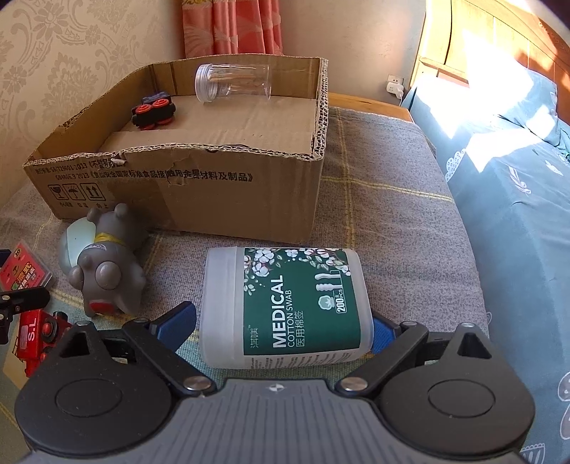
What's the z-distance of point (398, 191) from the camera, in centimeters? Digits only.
23.5

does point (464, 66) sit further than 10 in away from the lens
yes

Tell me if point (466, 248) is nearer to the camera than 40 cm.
yes

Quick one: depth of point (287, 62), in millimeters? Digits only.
285

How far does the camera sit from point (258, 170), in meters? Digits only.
0.137

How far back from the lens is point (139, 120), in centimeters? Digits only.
25.3

